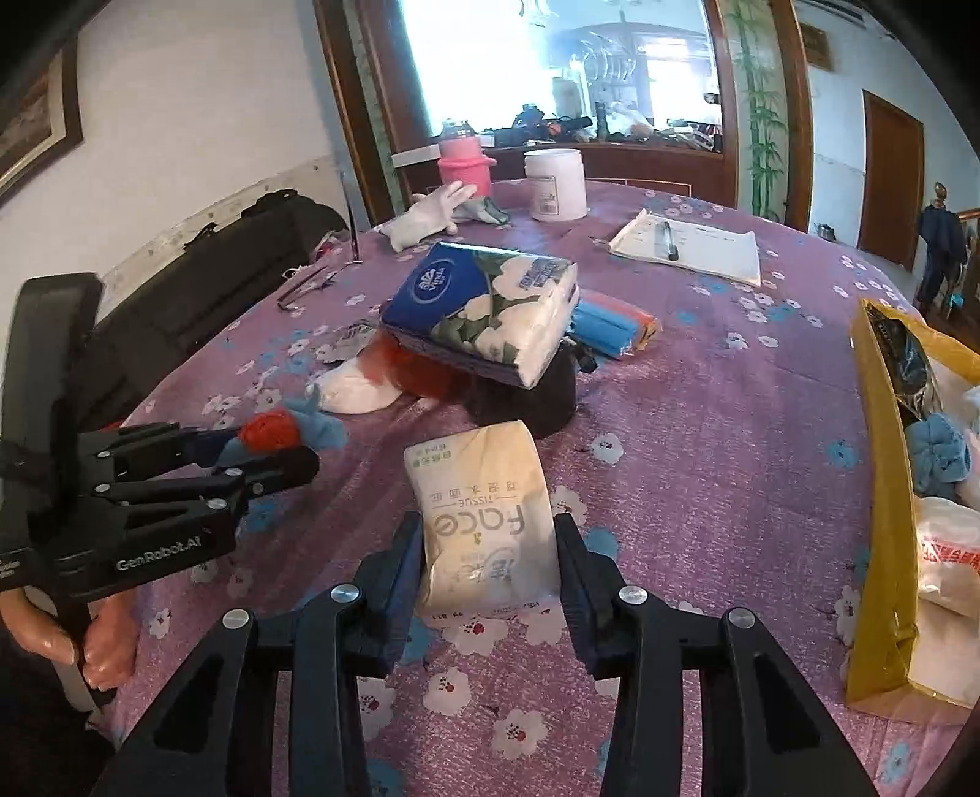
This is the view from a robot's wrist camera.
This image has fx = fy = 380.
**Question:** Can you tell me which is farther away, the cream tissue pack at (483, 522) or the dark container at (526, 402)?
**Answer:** the dark container

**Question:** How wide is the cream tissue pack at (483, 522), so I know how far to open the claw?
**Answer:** 4.0 centimeters

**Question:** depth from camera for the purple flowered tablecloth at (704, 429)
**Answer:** 17.5 centimeters

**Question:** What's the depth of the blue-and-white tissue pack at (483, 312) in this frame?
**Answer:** 13.6 centimeters

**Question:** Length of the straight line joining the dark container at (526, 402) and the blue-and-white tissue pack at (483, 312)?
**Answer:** 5.6 centimeters

